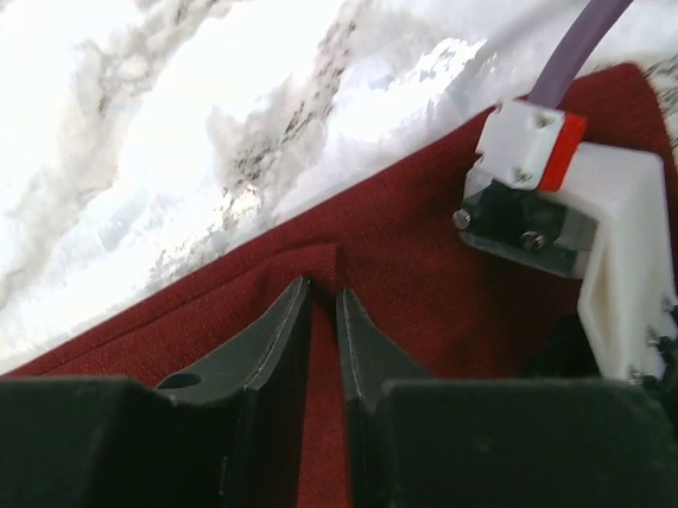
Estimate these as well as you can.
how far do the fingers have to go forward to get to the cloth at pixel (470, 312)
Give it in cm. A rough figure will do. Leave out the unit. 1
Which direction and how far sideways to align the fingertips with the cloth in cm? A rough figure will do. right by 6
